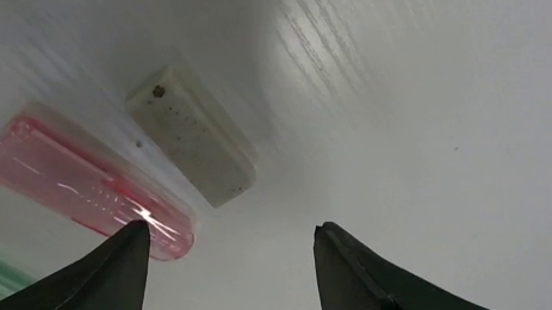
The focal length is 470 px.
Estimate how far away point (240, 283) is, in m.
0.218
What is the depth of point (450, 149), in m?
0.188
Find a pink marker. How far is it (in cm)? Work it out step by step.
Location: (78, 178)
Edge pixels: (1, 136), (192, 232)
Apparent size = √((192 - 1)² + (232 - 136)²) = 214 px
Physical size ≈ 8.1 cm
Distance = focal length × physical size / apparent size = 470 × 8.1 / 214 = 17.8 cm
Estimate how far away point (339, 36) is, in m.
0.160
